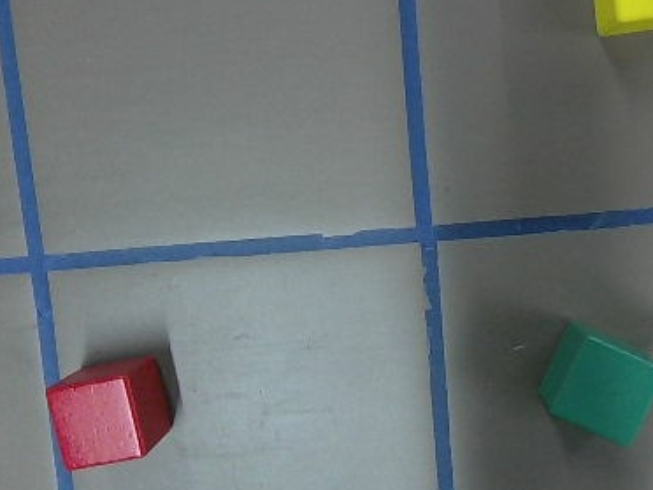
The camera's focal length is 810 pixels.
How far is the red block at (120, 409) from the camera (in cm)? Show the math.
Actual size ≈ 6.7 cm
Opposite edges: (56, 426), (168, 398)
Size in the image = √((168 - 56)² + (426 - 398)²) = 115 px
Distance from the camera = focal length × actual size / size in the image = 810 × 6.7 / 115 = 47.2 cm
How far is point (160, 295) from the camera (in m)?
0.501
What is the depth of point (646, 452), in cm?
50.5
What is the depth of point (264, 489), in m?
0.514
